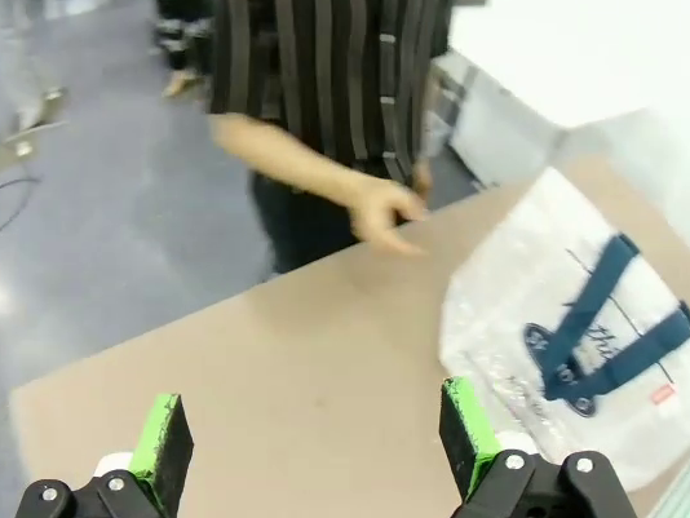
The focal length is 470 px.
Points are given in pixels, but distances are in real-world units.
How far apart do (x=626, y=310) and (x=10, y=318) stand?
1923 millimetres

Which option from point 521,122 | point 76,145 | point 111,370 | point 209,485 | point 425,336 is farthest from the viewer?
point 76,145

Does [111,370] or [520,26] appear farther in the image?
[520,26]

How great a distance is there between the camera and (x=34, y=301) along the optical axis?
1545 millimetres

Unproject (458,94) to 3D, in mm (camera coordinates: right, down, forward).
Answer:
(569, -821, 2207)

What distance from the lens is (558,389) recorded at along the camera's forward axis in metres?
0.54

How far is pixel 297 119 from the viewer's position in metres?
0.64

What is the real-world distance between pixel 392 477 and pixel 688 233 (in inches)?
56.09

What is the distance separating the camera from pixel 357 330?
0.62 meters

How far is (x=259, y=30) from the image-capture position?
545mm

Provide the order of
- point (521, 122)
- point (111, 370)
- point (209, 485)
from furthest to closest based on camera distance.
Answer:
1. point (521, 122)
2. point (111, 370)
3. point (209, 485)

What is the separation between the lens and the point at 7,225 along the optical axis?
1.74 meters

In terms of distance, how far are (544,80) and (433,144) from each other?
4.028 feet

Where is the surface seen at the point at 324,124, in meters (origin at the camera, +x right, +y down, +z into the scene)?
(-0.028, -0.194, 0.658)

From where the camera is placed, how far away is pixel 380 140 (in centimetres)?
70.3

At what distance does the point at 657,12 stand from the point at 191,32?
2052 mm

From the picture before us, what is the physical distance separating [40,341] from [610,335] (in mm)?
1744

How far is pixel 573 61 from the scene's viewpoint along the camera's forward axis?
48.36 inches

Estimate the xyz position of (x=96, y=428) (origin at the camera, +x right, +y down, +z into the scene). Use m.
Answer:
(-0.304, 0.207, 0.492)

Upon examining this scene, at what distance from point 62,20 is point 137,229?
260.8 centimetres

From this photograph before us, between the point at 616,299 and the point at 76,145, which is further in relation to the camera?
the point at 76,145

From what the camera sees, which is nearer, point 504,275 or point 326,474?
point 326,474

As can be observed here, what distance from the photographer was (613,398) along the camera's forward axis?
48.0cm
